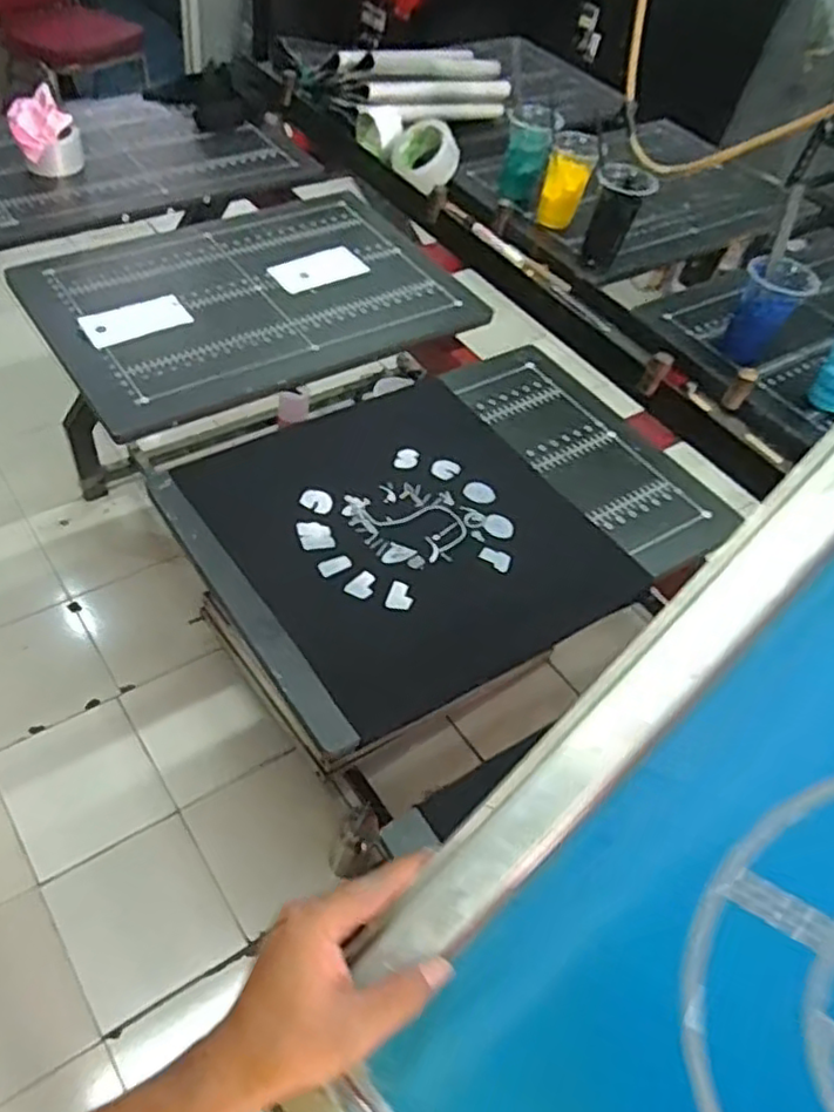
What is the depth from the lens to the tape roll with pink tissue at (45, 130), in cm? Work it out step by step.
Edge pixels: (26, 96), (67, 178)
Actual size across the line of sight ≈ 14.8 cm
Apparent size = √((67 − 26)² + (178 − 96)²) = 92 px
Focal length ≈ 740 px
Distance = focal length × actual size ÷ apparent size = 740 × 14.8 ÷ 92 = 119.0 cm
